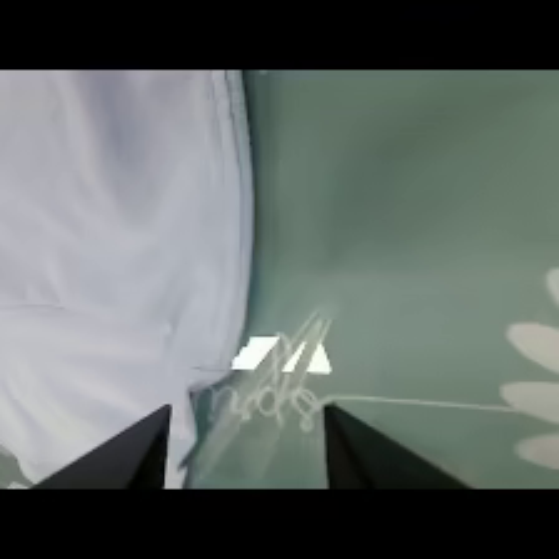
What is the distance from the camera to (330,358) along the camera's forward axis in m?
0.217

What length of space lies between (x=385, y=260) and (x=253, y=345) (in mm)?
72

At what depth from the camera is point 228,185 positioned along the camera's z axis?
0.198 metres

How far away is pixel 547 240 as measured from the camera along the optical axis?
0.157 meters

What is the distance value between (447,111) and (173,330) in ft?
0.482

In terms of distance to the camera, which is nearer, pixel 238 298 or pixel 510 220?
pixel 510 220

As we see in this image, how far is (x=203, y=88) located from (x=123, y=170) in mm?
51

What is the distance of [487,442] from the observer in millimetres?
200

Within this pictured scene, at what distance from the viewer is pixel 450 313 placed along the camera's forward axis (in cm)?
18.2

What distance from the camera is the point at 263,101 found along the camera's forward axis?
175 millimetres

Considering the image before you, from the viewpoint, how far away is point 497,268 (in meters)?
0.167

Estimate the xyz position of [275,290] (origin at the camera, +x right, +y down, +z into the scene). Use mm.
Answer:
(12, -7, 213)

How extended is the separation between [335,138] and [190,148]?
5.2cm

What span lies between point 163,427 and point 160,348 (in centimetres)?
9.2

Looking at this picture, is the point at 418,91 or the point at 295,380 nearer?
the point at 418,91

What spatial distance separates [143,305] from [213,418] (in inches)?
2.54

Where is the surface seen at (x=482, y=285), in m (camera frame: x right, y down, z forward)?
(0.072, -0.008, 0.172)

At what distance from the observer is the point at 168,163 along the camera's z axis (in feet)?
0.671

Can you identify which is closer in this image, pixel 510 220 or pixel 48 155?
pixel 510 220

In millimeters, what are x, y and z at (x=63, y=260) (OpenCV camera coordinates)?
(-83, -23, 265)

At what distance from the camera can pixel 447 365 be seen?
19.3cm
